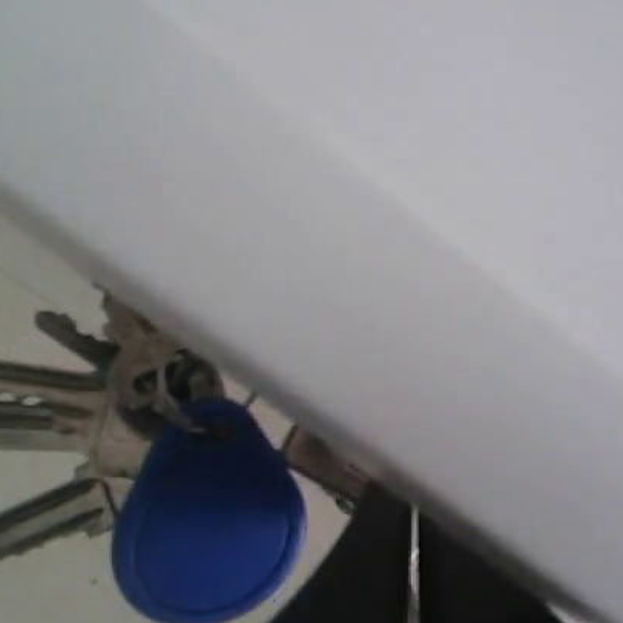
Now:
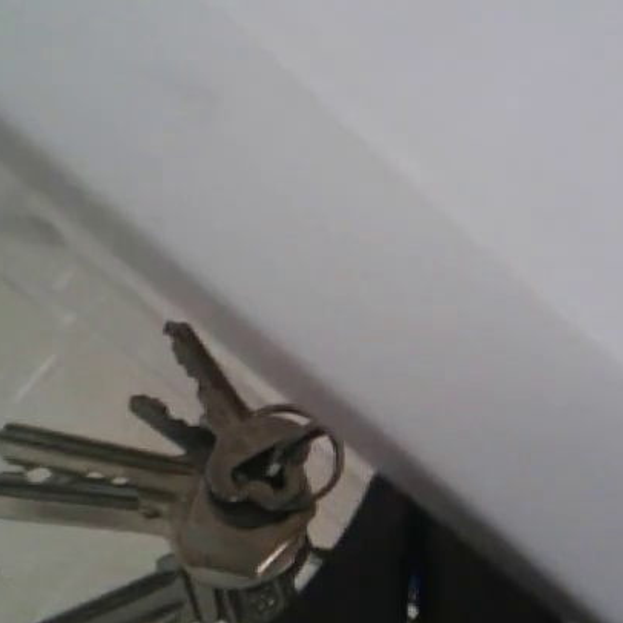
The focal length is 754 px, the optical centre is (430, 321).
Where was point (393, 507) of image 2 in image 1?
on the gripper
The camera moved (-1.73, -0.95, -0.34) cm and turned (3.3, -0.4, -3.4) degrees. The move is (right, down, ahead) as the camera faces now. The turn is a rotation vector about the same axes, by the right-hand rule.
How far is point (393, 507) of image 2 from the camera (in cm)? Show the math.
Same point in image 1: it moves with the camera, so can't triangulate
Depth: about 10.1 cm
